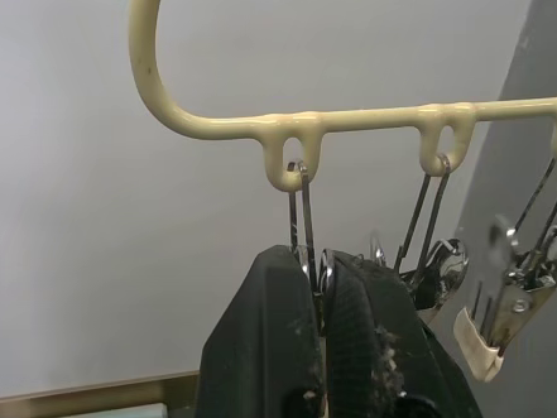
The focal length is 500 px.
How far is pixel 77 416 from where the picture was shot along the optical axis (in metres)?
0.96

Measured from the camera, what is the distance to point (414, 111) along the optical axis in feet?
0.45

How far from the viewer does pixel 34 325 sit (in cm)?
83.7

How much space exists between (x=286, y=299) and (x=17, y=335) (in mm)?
907

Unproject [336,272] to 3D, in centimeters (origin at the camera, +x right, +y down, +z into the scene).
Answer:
(1.1, 1.2, 9.2)

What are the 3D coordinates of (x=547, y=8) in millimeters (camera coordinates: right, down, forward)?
(430, -321, 814)

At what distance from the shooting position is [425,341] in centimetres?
7.1

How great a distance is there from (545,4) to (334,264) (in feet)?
2.95

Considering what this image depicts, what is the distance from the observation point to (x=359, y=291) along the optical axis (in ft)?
0.26

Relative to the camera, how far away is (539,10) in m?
0.82

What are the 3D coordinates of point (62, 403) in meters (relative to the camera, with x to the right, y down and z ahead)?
(-0.421, 0.378, 0.938)

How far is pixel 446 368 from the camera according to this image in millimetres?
69

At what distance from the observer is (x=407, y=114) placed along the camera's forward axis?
13.6 cm

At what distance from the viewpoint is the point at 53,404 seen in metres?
0.93
